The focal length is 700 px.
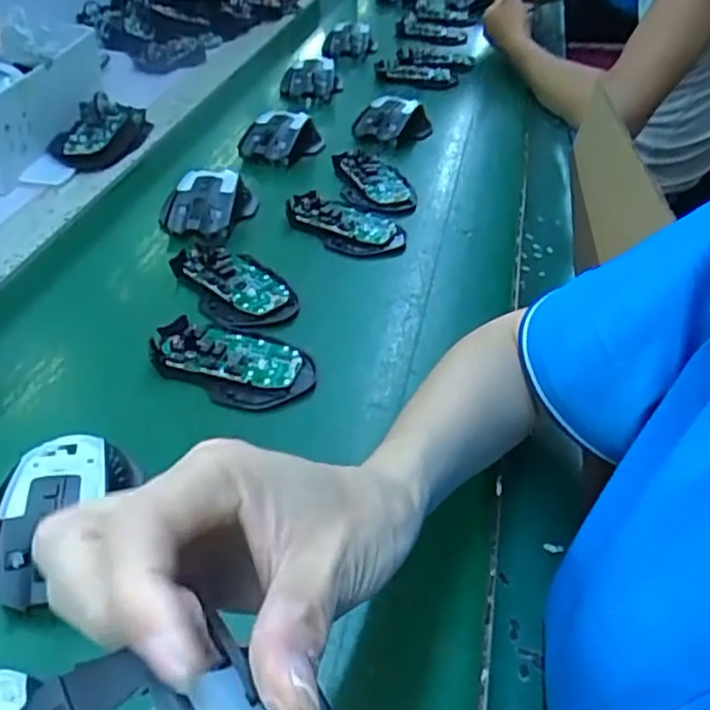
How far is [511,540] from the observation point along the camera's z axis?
406mm

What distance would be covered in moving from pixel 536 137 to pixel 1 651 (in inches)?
30.17

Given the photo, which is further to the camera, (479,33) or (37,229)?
(479,33)

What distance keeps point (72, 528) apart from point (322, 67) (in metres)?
0.820

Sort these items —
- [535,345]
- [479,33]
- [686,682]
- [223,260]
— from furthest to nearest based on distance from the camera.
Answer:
1. [479,33]
2. [223,260]
3. [535,345]
4. [686,682]

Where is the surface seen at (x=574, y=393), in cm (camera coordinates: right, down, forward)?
(11.1, 2.0, 35.3)

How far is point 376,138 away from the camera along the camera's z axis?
78.9 cm

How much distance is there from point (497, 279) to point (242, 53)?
61.4 centimetres

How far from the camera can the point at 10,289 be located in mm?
538

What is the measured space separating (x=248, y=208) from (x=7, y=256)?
0.212 meters

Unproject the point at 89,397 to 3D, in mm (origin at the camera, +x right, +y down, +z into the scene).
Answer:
(-177, 28, 465)

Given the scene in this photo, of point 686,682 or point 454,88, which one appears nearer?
point 686,682

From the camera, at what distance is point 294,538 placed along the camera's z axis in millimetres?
201

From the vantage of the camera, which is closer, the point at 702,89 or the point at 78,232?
the point at 78,232

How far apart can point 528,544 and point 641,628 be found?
0.152m

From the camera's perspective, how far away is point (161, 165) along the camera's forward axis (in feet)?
2.452

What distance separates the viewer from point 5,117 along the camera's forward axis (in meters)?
0.651

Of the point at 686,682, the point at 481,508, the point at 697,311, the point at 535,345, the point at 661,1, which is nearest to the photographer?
the point at 686,682

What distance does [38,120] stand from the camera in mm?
692

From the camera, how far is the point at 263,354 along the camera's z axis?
494 mm

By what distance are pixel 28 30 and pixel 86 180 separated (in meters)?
0.206

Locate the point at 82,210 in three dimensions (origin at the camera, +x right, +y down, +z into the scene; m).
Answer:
(-0.252, -0.134, 0.646)

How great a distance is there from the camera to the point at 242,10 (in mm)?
1066
